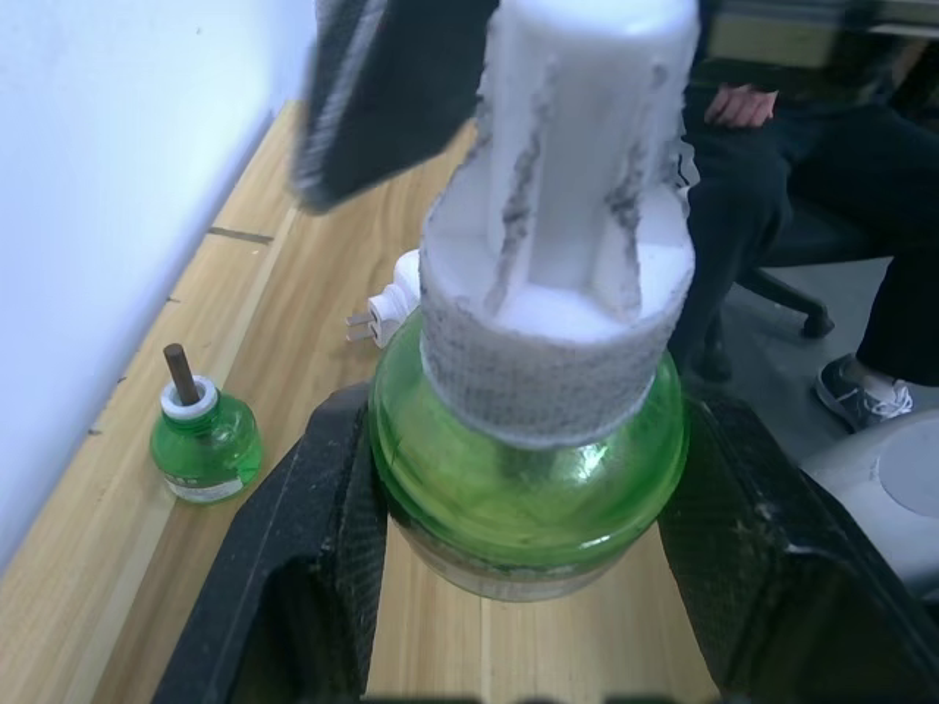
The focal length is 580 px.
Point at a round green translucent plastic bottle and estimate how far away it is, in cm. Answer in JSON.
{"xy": [514, 524], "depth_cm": 6.5}
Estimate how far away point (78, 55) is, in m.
0.28
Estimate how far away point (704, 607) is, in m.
0.07
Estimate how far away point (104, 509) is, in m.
0.27
